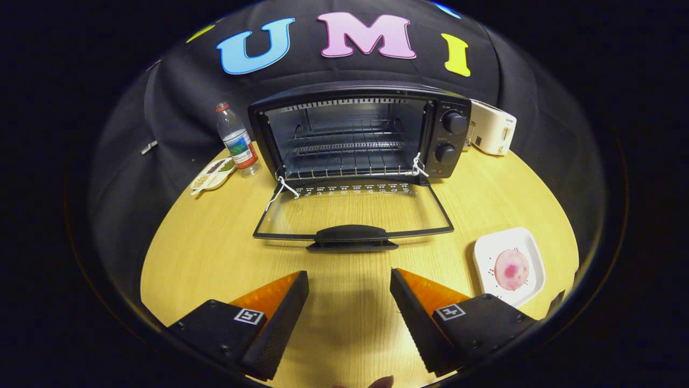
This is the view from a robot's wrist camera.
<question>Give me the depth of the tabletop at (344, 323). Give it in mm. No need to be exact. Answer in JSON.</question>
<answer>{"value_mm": 158}</answer>
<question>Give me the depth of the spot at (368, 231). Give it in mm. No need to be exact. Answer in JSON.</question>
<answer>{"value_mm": 213}</answer>
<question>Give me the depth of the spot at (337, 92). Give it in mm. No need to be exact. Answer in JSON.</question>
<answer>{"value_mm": 181}</answer>
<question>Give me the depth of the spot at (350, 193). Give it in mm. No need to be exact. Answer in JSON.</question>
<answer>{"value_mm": 315}</answer>
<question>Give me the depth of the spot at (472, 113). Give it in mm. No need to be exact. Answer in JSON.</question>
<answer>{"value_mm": 369}</answer>
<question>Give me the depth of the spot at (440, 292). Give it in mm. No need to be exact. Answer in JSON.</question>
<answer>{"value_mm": 91}</answer>
